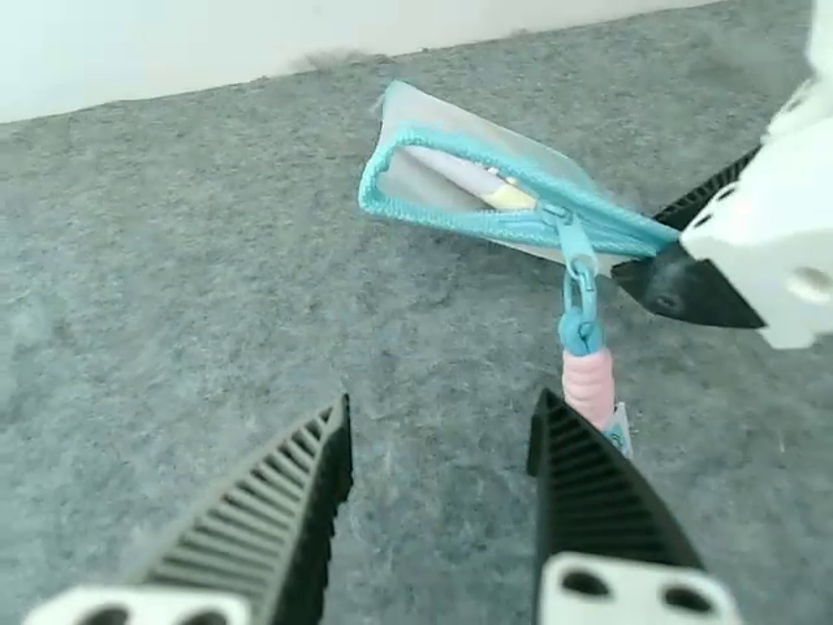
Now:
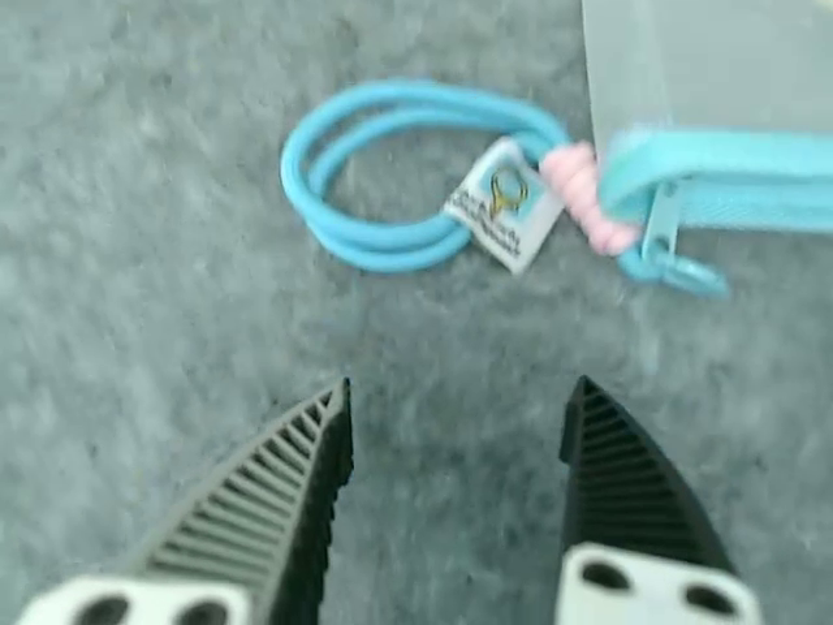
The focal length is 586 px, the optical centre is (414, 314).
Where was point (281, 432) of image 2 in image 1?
on the gripper
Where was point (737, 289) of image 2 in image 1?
hidden
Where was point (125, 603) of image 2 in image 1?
on the gripper
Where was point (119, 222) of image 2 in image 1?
hidden
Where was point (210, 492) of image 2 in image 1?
on the gripper
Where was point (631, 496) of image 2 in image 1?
on the gripper
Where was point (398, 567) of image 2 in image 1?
out of view
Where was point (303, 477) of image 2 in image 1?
on the gripper
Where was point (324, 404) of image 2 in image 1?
on the gripper
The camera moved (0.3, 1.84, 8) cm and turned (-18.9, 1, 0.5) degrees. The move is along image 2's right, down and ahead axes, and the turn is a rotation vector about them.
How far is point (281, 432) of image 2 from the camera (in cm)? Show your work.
Match in image 1: it moves with the camera, so can't triangulate
Estimated depth ≈ 11.3 cm
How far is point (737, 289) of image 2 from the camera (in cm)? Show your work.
Match in image 1: hidden, so can't triangulate
Estimated depth ≈ 16.0 cm
